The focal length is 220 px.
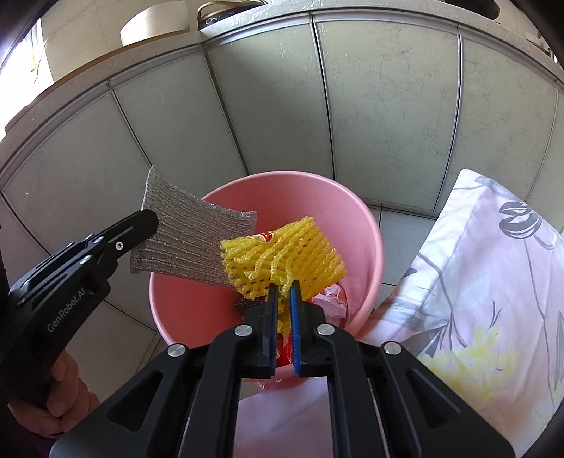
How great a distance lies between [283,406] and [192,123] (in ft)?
2.41

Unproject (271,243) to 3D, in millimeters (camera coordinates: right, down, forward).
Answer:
(-8, 7, 140)

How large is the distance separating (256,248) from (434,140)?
2.141 ft

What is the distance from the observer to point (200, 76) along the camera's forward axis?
54.8 centimetres

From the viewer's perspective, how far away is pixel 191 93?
545mm

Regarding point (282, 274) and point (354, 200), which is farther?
point (354, 200)

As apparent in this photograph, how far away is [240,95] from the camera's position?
0.64m

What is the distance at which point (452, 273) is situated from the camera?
13.6 centimetres

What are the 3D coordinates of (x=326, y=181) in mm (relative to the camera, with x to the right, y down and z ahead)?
(47, -57, 228)

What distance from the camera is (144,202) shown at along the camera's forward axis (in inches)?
5.38

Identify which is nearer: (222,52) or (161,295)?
(161,295)

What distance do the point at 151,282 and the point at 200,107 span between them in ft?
2.10

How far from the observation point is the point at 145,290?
545 millimetres

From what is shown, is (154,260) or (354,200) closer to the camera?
(154,260)

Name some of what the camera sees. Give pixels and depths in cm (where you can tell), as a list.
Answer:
- pink bucket (352, 211): 20.9 cm
- yellow foam net (282, 257)
- white round container (154, 26)

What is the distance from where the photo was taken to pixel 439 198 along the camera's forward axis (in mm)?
624

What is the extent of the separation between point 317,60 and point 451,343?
2.179 ft

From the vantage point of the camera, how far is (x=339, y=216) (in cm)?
23.5
